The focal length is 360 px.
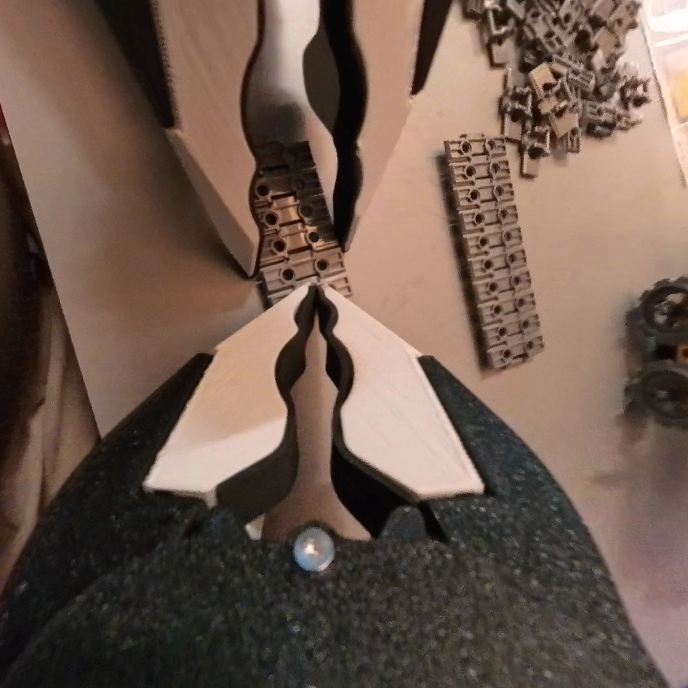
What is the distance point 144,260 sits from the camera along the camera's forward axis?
0.135 m

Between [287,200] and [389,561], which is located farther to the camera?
[287,200]

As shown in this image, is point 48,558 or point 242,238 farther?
point 242,238

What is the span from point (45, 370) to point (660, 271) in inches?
14.43

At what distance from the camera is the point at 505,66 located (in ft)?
0.639

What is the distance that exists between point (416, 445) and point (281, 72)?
0.167 meters

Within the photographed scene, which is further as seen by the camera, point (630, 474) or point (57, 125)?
point (630, 474)

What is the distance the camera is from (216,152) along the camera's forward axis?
9.9 cm

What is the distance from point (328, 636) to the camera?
4.6 centimetres

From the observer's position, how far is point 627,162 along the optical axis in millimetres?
234

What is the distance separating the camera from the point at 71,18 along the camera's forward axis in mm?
119

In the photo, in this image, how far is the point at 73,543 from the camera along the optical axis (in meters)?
0.055

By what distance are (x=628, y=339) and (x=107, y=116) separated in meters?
0.306

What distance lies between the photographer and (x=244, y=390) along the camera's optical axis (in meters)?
0.084

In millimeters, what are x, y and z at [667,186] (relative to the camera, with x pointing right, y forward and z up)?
(216, 249, 108)

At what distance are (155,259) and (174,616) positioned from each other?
0.414ft

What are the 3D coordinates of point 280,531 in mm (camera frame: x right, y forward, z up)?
(-29, 162, -82)

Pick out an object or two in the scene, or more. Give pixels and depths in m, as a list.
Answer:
- wheeled assembly (667,353): 0.240 m
- printed sheet (686,37): 0.249 m
- longer grey track strip (494,252): 0.190 m
